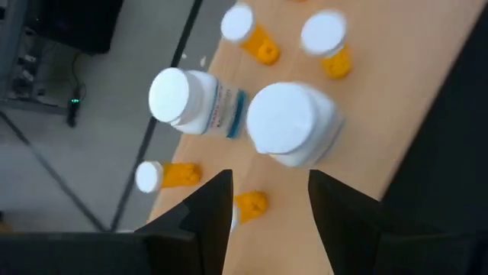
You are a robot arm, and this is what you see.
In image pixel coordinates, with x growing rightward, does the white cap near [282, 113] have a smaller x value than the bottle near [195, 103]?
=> no
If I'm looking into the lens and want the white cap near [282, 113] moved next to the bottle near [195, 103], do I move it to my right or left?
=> right
